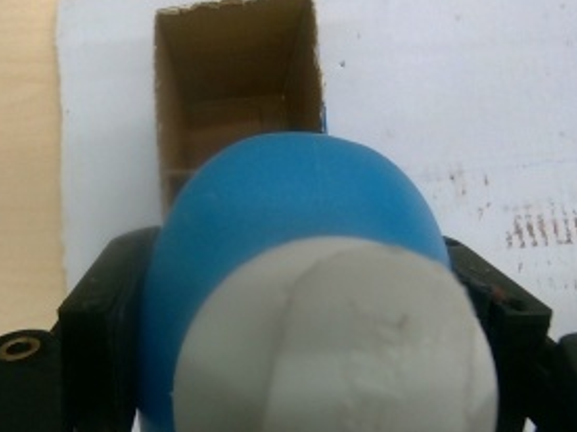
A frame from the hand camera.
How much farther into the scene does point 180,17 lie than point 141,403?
20.3 centimetres.
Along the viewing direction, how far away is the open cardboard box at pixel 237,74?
38.1 centimetres.
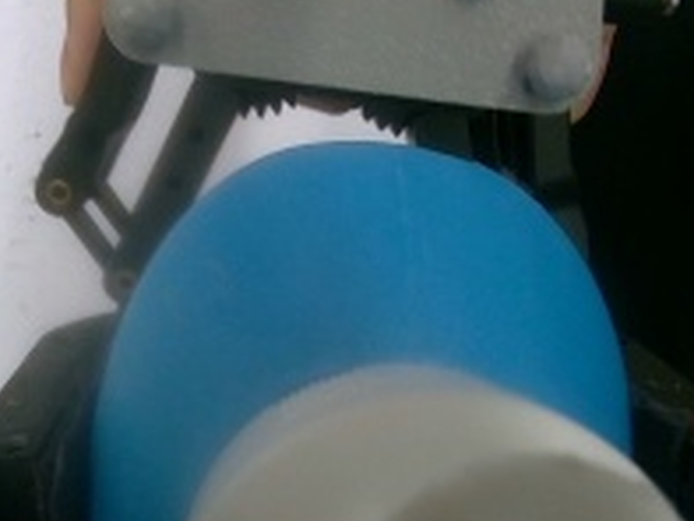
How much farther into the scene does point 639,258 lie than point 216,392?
43.7 centimetres.
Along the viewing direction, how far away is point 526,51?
9.4 centimetres.
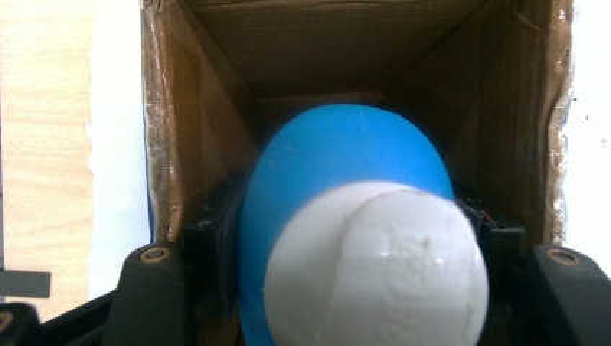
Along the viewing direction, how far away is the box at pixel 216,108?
10.3 centimetres.
